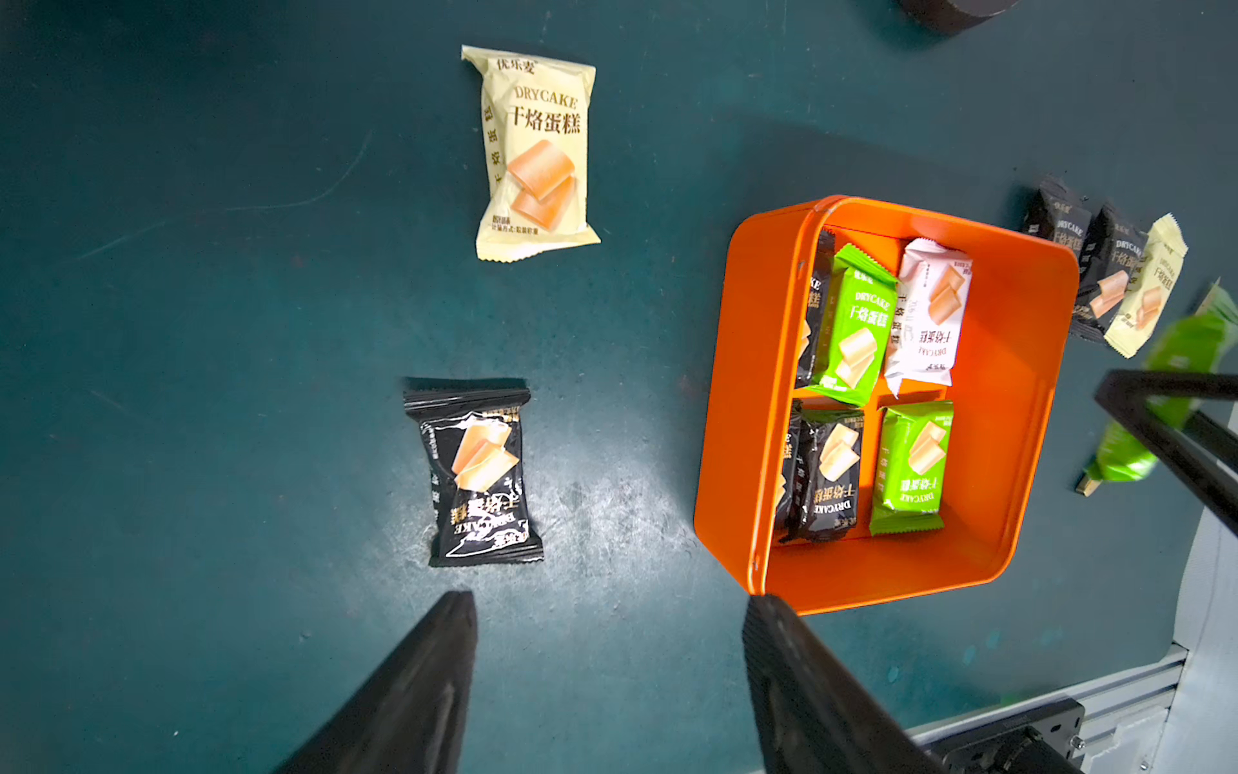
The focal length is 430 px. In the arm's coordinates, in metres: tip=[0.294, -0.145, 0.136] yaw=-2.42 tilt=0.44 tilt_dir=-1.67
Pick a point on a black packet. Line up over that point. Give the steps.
Black packet: pixel (478, 475)
Where the gripper would land: (530, 443)
Gap right in the picture ≈ -0.025 m
Gap up in the picture ≈ -0.007 m
Picture right, in the arm's axes = (cos(yaw), sin(yaw)) = (cos(-2.42), sin(-2.42)) = (-0.751, -0.661)
Picture up, in the arm's axes = (-sin(yaw), cos(yaw)) = (0.661, -0.751)
Move = gap right × picture right + gap up × picture up = -0.025 × (-0.751, -0.661) + (-0.007) × (0.661, -0.751) = (0.014, 0.022) m
Target = tip + move = (0.294, -0.145) + (0.014, 0.022) = (0.308, -0.123) m
Length of the move = √(0.014² + 0.022²) = 0.026 m
Already lined up (within 0.02 m)? 0.026 ≥ 0.02, so no
